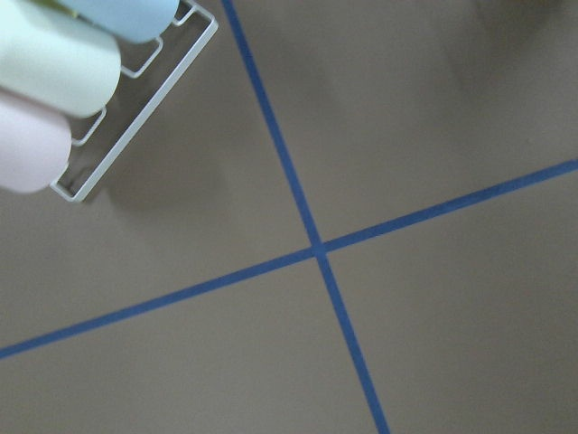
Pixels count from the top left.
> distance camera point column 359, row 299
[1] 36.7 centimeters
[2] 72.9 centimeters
1
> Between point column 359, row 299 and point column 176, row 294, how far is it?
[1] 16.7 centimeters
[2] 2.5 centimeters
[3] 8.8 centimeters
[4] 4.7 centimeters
1
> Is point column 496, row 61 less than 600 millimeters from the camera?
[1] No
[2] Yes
2
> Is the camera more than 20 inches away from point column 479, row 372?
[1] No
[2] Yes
1
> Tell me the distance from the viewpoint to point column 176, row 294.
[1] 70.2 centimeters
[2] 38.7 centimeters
2
